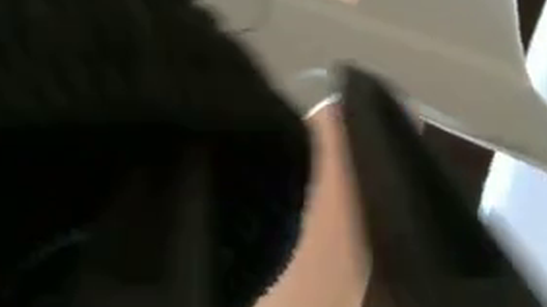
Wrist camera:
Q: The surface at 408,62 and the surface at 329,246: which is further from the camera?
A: surface at 329,246
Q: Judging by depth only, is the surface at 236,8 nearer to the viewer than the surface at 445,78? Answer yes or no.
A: no
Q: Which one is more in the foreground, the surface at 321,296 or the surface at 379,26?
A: surface at 379,26
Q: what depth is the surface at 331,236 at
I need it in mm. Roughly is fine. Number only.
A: 670
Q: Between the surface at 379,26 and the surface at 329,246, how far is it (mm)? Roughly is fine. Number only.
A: 474
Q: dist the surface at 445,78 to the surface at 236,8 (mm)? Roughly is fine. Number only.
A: 107
